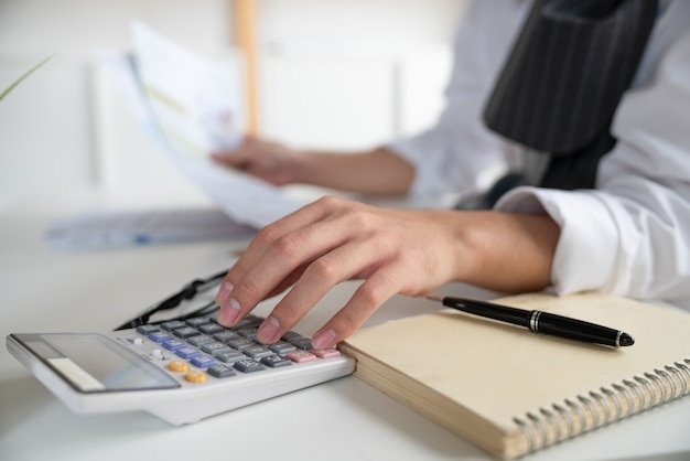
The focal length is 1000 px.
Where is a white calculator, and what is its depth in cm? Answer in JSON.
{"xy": [175, 367], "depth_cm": 48.9}
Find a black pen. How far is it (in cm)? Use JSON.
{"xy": [541, 321], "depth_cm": 53.7}
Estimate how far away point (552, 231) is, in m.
0.657
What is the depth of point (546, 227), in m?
0.658
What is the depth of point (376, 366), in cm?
51.2
